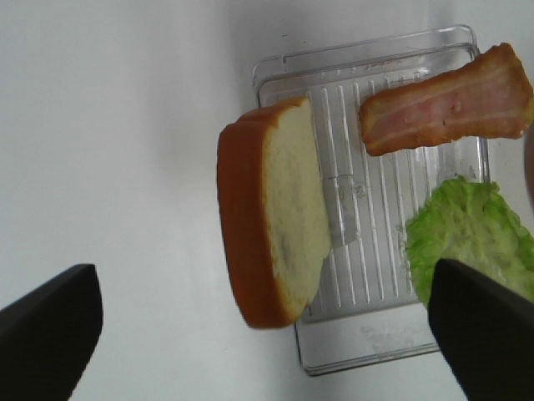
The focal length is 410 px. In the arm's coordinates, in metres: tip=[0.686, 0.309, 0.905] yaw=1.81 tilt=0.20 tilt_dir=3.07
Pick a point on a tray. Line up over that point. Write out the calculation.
Tray: at (365, 317)
Where the gripper would land: (256, 243)
Error right in the image ≈ 0.093 m
Error up in the image ≈ -0.102 m
Image right, in the arm's axes = (cos(yaw), sin(yaw)) = (cos(1.81), sin(1.81)) = (-0.237, 0.972)
Image up, in the arm's axes = (-sin(yaw), cos(yaw)) = (-0.972, -0.237)
Move = error right × image right + error up × image up = 0.093 × (-0.237, 0.972) + (-0.102) × (-0.972, -0.237) = (0.077, 0.115) m
Goal = tip + move = (0.686, 0.309) + (0.077, 0.115) = (0.763, 0.424) m
Distance to move = √(0.077² + 0.115²) = 0.138 m
Already lined up (within 0.02 m)? 0.138 ≥ 0.02, so no
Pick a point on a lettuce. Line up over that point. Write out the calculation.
Lettuce: at (465, 223)
Where the gripper would land: (256, 243)
Error right in the image ≈ 0.145 m
Error up in the image ≈ -0.019 m (as if seen from straight overhead; perspective puts the point's pixel above the landing spot)
Image right, in the arm's axes = (cos(yaw), sin(yaw)) = (cos(1.81), sin(1.81)) = (-0.237, 0.972)
Image up, in the arm's axes = (-sin(yaw), cos(yaw)) = (-0.972, -0.237)
Move = error right × image right + error up × image up = 0.145 × (-0.237, 0.972) + (-0.019) × (-0.972, -0.237) = (-0.016, 0.145) m
Goal = tip + move = (0.686, 0.309) + (-0.016, 0.145) = (0.670, 0.454) m
Distance to move = √((-0.016)² + 0.145²) = 0.146 m
Already lined up (within 0.02 m)? 0.146 ≥ 0.02, so no
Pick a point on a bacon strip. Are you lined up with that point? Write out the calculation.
Bacon strip: at (481, 99)
Where the gripper would land: (256, 243)
Error right in the image ≈ 0.134 m
Error up in the image ≈ 0.061 m
Image right, in the arm's axes = (cos(yaw), sin(yaw)) = (cos(1.81), sin(1.81)) = (-0.237, 0.972)
Image up, in the arm's axes = (-sin(yaw), cos(yaw)) = (-0.972, -0.237)
Move = error right × image right + error up × image up = 0.134 × (-0.237, 0.972) + 0.061 × (-0.972, -0.237) = (-0.091, 0.116) m
Goal = tip + move = (0.686, 0.309) + (-0.091, 0.116) = (0.595, 0.425) m
Distance to move = √((-0.091)² + 0.116²) = 0.147 m
Lined up (within 0.02 m)? 0.147 ≥ 0.02, so no
